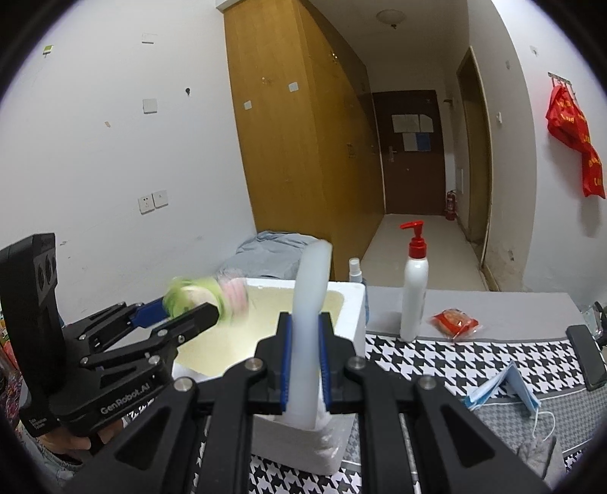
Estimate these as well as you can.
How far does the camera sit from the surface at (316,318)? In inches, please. 4.6
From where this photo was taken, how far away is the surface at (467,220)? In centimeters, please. 230.2
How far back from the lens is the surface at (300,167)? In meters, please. 1.390
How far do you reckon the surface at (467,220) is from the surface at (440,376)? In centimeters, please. 278.1
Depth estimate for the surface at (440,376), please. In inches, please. 10.7
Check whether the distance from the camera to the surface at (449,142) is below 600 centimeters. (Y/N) Y
